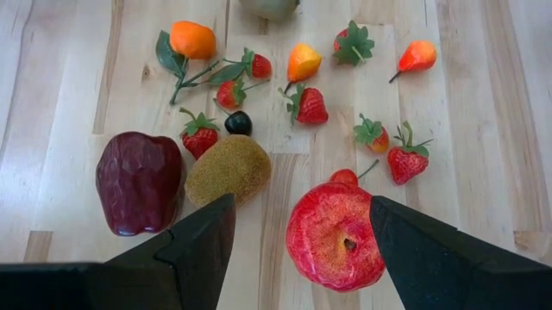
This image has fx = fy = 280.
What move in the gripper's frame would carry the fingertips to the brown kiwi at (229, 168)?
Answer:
1.9 inches left, 1.0 inches down, 3.9 inches forward
